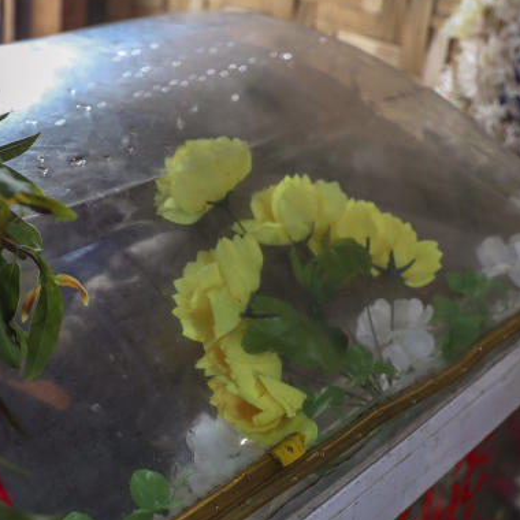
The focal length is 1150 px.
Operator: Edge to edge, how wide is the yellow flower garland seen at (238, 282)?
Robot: 9.1 inches
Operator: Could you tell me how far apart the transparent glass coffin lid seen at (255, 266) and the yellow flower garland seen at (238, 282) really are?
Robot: 0.9 inches
